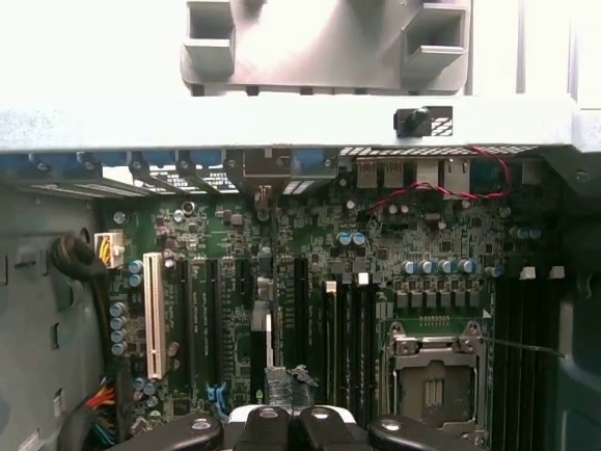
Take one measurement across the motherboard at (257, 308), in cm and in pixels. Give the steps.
Physical size ~ 27.4 cm
Edge pixels: (110, 314), (497, 300)
Apparent size = sqrt((497 - 110)**2 + (314 - 300)**2) = 387 px
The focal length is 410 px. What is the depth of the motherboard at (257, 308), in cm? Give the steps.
Distance = focal length * physical size / apparent size = 410 * 27.4 / 387 = 29.0 cm
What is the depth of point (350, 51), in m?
0.295
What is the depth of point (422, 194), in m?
0.283
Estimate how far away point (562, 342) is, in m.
0.292
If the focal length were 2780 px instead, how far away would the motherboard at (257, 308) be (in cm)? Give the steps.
Distance = focal length * physical size / apparent size = 2780 * 27.4 / 387 = 196.8 cm
